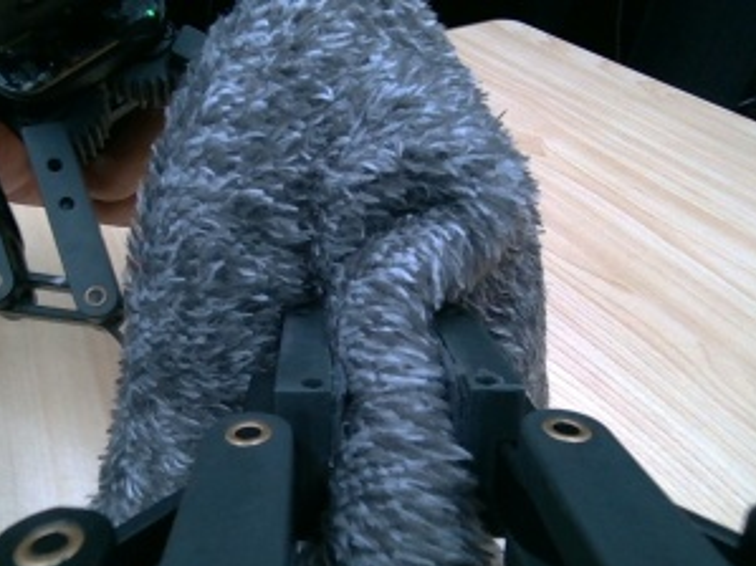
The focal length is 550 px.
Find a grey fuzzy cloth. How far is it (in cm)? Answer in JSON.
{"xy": [340, 193], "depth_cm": 8.8}
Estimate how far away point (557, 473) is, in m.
0.06
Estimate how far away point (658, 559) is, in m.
0.05
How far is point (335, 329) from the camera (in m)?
0.09
